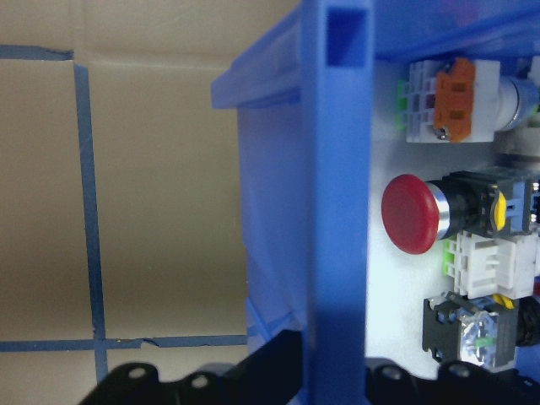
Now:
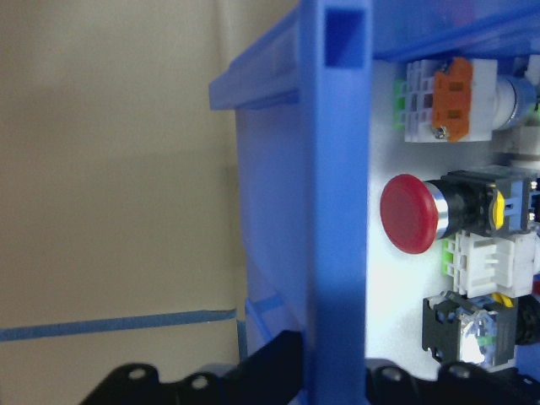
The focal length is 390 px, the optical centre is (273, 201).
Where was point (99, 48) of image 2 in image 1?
out of view
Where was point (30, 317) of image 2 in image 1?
out of view
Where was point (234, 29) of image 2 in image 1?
out of view
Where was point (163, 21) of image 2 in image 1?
out of view
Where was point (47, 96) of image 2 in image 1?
out of view
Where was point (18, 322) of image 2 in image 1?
out of view
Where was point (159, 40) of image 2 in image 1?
out of view
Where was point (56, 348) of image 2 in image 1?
out of view
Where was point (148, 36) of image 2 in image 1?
out of view
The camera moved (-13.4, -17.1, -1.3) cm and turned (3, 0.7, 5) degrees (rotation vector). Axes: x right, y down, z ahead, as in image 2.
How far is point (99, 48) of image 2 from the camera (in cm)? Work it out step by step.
Match in image 1: out of view, so can't triangulate
Depth by eye ≈ 27.0 cm
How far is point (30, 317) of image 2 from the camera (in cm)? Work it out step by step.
Match in image 1: out of view, so can't triangulate
Depth by eye ≈ 28.8 cm
